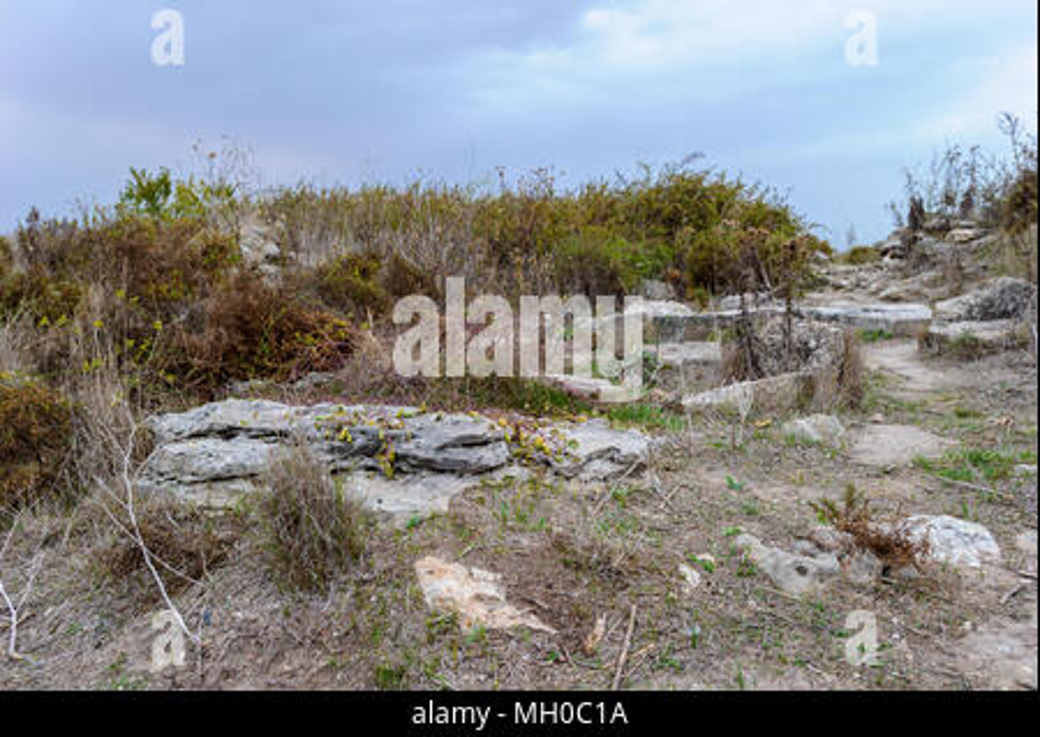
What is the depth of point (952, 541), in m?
2.484
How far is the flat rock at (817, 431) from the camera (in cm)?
387.3
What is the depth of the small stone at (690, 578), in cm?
263.1
